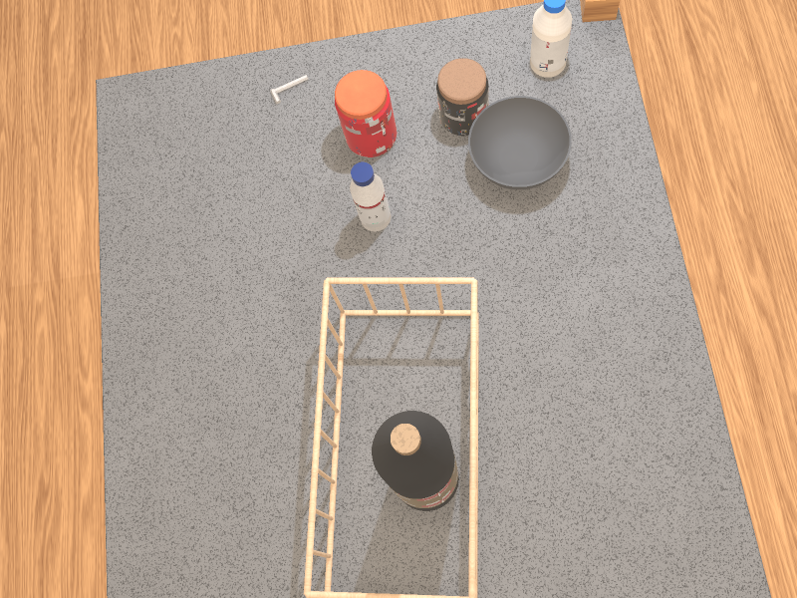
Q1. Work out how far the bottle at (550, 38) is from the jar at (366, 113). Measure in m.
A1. 0.29 metres.

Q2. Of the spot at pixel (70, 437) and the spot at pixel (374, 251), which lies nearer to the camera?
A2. The spot at pixel (374, 251).

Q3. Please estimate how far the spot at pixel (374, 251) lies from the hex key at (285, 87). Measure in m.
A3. 0.32 metres.

